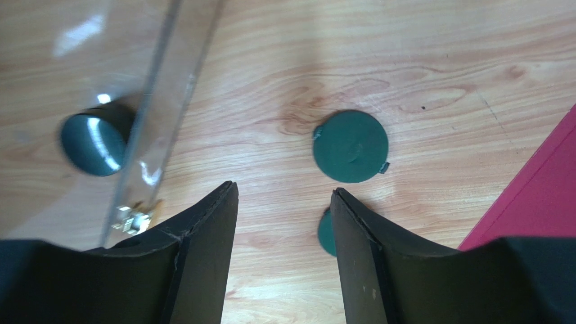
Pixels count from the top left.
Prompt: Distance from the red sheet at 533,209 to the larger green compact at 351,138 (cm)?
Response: Approx. 15.5cm.

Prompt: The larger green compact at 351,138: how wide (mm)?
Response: Approx. 54mm.

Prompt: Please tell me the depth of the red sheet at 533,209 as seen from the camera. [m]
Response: Approx. 0.222m.

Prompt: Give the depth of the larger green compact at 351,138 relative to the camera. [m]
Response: Approx. 0.208m.

